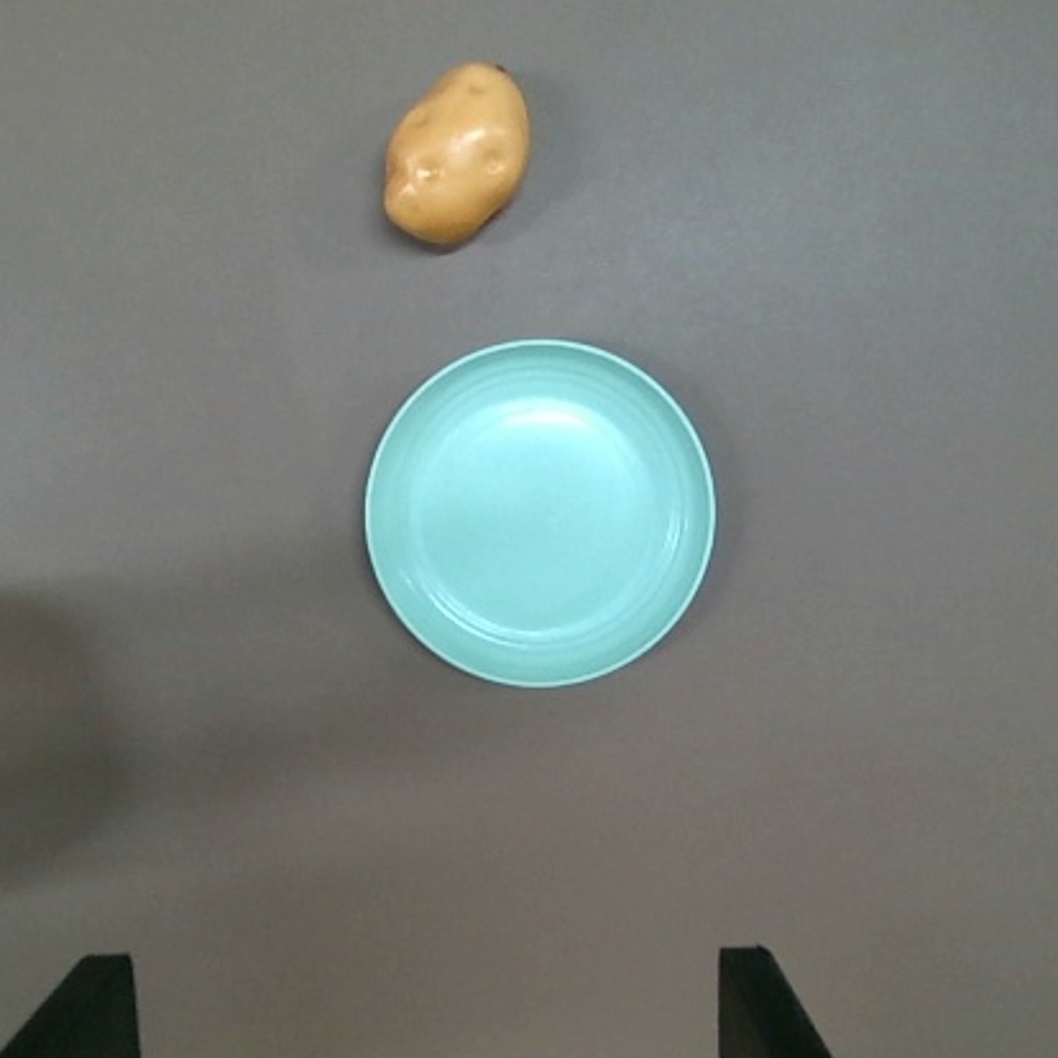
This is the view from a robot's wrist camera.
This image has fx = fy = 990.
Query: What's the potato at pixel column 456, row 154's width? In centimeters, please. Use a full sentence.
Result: The real width of the potato at pixel column 456, row 154 is roughly 8.9 centimeters.
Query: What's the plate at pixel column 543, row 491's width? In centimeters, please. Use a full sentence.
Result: The real width of the plate at pixel column 543, row 491 is roughly 19.8 centimeters.
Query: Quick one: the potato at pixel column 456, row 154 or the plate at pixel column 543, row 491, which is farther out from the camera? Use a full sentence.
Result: Comparing the plate at pixel column 543, row 491 with the potato at pixel column 456, row 154, the object at greater depth is the plate.
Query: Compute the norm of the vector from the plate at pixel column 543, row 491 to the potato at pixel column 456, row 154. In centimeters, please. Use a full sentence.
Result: A straight line from the plate at pixel column 543, row 491 to the potato at pixel column 456, row 154 would be 18.6 centimeters long.
